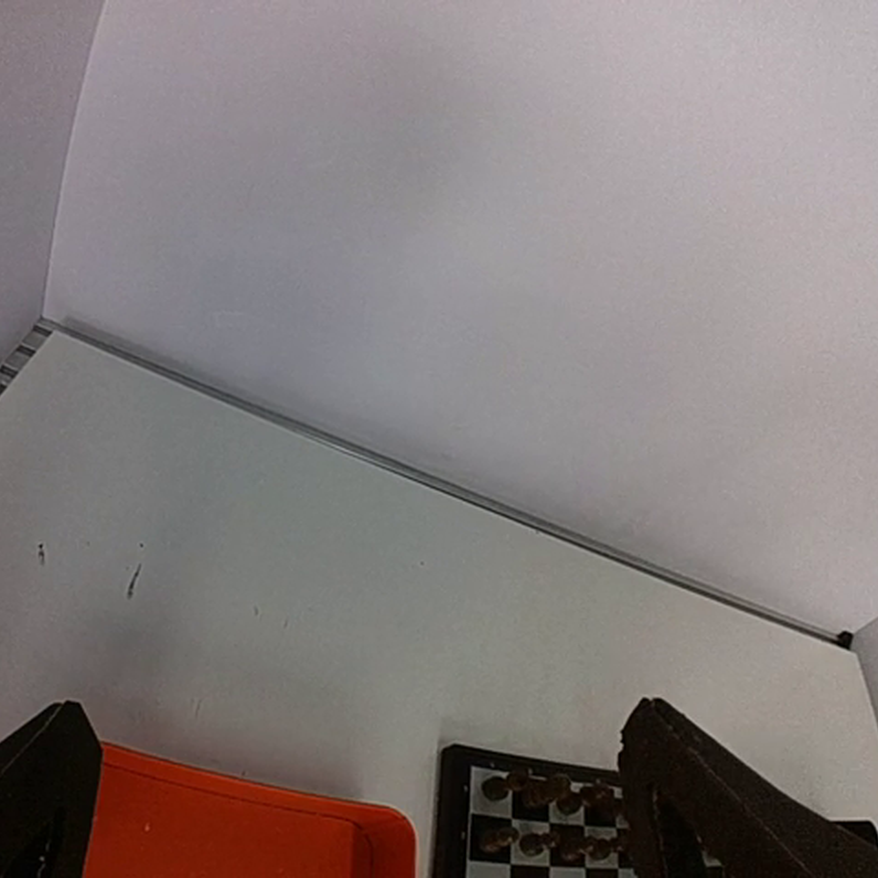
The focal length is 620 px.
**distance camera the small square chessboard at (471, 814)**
33.5 cm.

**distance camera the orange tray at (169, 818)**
28.0 cm.

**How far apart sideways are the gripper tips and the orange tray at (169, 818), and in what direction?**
Left: 10.1 cm.

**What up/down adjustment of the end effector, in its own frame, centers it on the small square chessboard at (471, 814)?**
Down: 27.4 cm.

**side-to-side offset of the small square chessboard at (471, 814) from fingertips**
Right: 7.1 cm.

